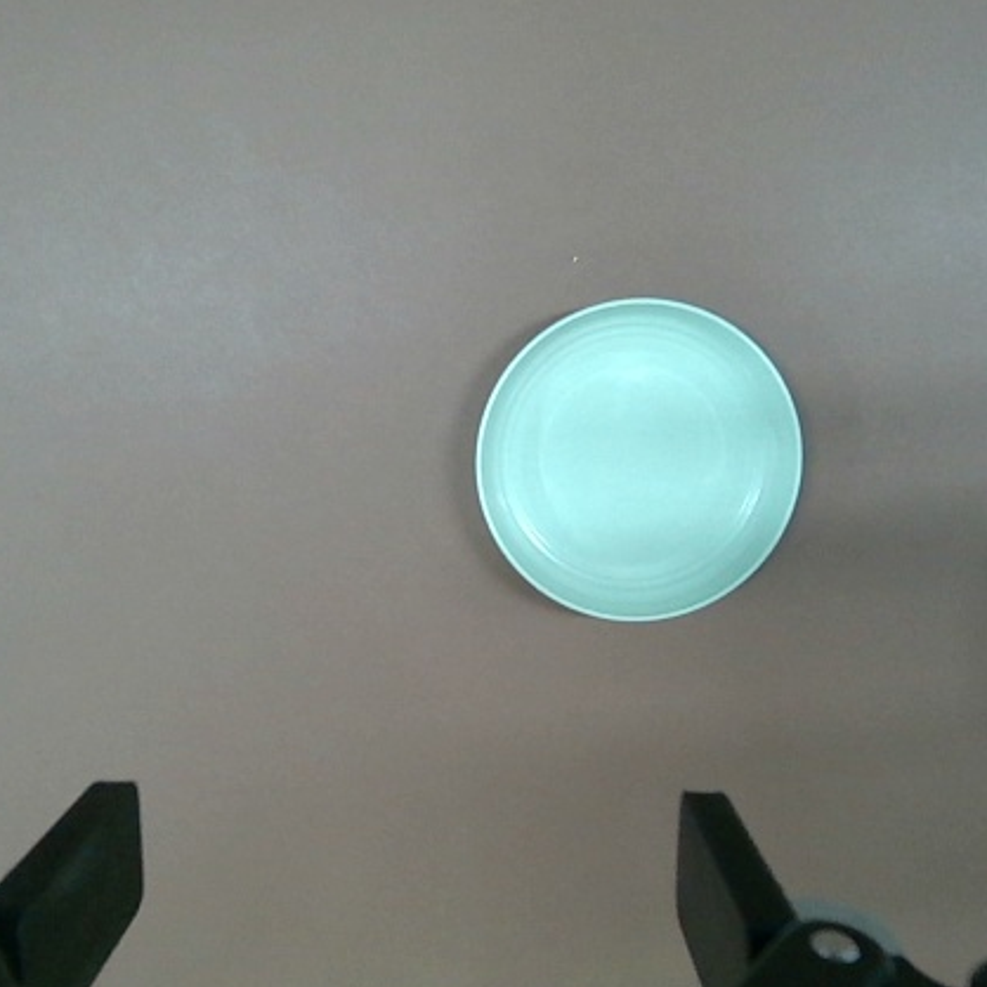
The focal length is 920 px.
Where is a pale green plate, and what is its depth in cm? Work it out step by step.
Pixel: (641, 433)
Edges: (478, 459), (801, 459)
Size in pixels = 801 − 478 = 323 px
Actual size ≈ 18.4 cm
Distance from the camera = focal length × actual size ÷ size in pixels = 920 × 18.4 ÷ 323 = 52.4 cm
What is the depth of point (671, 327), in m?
0.520
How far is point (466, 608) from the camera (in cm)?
55.6
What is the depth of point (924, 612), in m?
0.543
